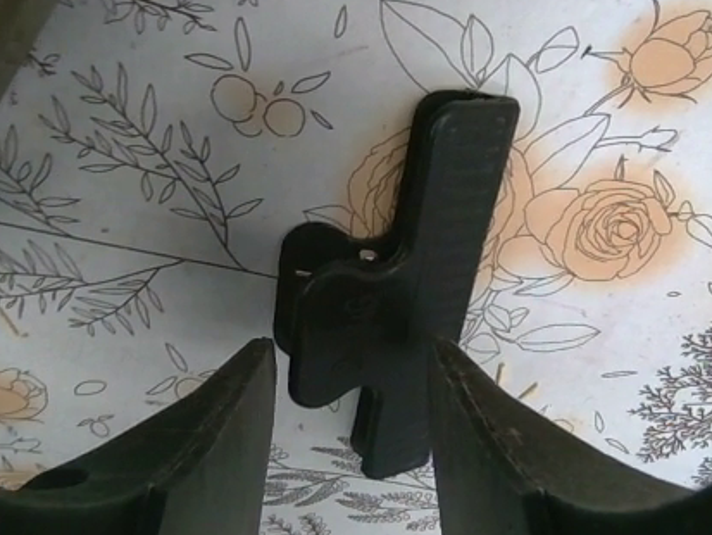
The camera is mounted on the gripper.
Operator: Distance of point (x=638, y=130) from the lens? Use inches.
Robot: about 5.6 inches
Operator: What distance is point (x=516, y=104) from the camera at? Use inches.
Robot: about 5.2 inches
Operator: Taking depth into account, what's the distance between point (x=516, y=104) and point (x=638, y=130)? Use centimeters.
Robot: about 3.0 centimeters
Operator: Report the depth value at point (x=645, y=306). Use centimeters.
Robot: about 16.5 centimeters
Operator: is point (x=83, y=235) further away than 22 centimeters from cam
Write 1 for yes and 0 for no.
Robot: 0
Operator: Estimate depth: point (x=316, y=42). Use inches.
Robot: about 5.1 inches
